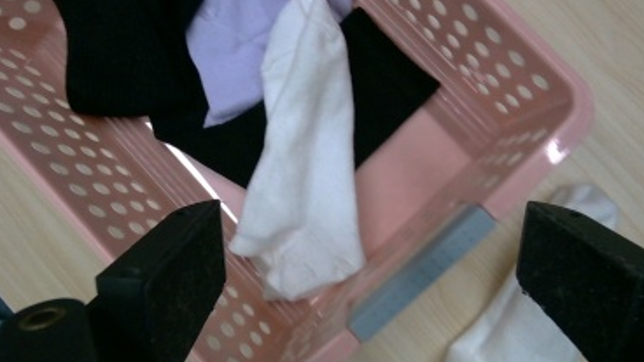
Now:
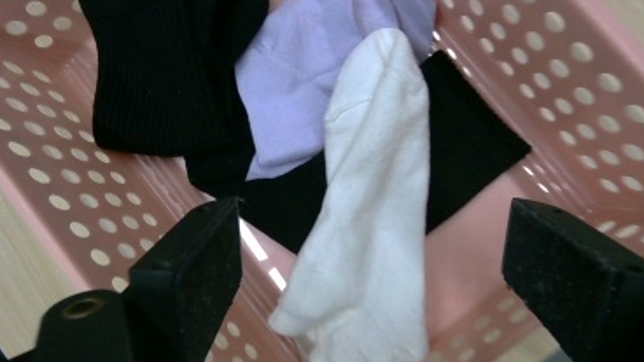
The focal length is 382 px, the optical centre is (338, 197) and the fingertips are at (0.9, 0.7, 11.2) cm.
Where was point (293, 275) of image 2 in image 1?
[245, 204]
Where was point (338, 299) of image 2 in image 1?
[284, 221]
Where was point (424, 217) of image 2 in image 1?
[352, 147]
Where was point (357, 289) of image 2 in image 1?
[300, 211]
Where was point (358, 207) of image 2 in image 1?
[293, 140]
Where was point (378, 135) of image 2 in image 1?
[304, 77]
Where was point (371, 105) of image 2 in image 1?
[297, 53]
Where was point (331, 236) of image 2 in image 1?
[273, 166]
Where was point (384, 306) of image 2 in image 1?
[323, 225]
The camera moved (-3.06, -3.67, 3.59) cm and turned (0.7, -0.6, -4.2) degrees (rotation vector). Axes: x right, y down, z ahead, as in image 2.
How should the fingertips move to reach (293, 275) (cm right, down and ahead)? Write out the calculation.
In image 1: (245, 204)
Lens distortion: small
With the camera's turn undone = (245, 204) rotated by (-0.7, 0.6, 4.2) degrees = (249, 202)
Shift in y = 202 − 275 = -73 px
Pixels from centre = 202 − 197 = 5 px
Depth = (focal length × move down − pixels from centre × move ahead) / shift = (382 × (-3.67) − 5 × 3.59) / (-73) = (-1401.94 − 17.95) / (-73) = -1419.89 / (-73) = 19.5 cm
Right of the camera = (x − centre x) × depth / focal length = (293 − 338) × 19.5 / 382 = -2.3 cm
Down from the camera = (y − centre y) × depth / focal length = (275 − 197) × 19.5 / 382 = 4.0 cm
Offset = (right, down, depth) − fingertips = (-2.3, 4.0, 19.5) − (0.9, 0.7, 11.2) = (-3.2, 3.3, 8.3) cm
Would the fingertips close on that exact spot? no
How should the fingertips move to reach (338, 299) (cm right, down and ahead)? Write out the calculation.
In image 1: (284, 221)
Lens distortion: small
With the camera's turn undone = (284, 221) rotated by (-0.7, 0.6, 4.2) degrees = (286, 222)
Shift in y = 222 − 299 = -77 px
Pixels from centre = 222 − 197 = 25 px
Depth = (focal length × move down − pixels from centre × move ahead) / shift = (382 × (-3.67) − 25 × 3.59) / (-77) = (-1401.94 − 89.75) / (-77) = -1491.69 / (-77) = 19.4 cm
Right of the camera = (x − centre x) × depth / focal length = (338 − 338) × 19.4 / 382 = 0.0 cm
Down from the camera = (y − centre y) × depth / focal length = (299 − 197) × 19.4 / 382 = 5.2 cm
Offset = (right, down, depth) − fingertips = (0.0, 5.2, 19.4) − (0.9, 0.7, 11.2) = (-0.9, 4.5, 8.2) cm
Would the fingertips close on that exact spot? no
